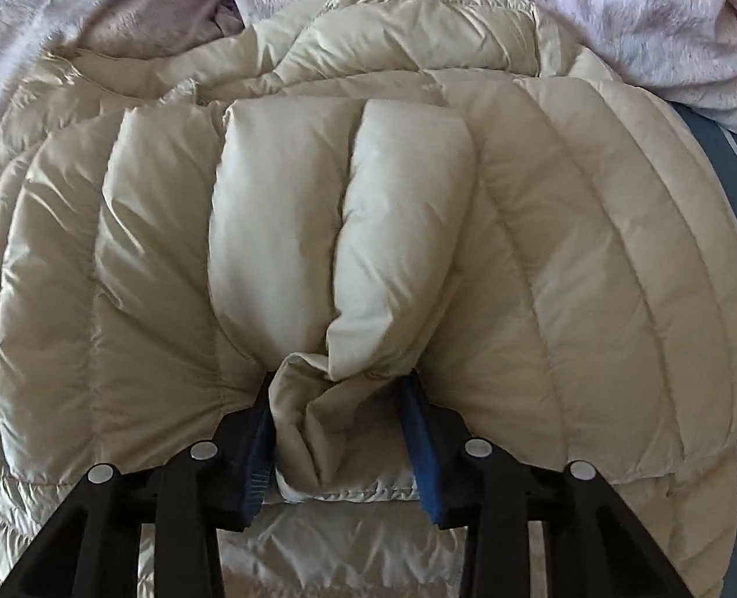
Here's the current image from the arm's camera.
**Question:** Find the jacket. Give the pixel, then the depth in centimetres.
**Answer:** (344, 240), 10.1 cm

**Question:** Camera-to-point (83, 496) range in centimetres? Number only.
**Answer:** 5.2

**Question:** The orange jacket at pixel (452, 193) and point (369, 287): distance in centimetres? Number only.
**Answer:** Not visible.

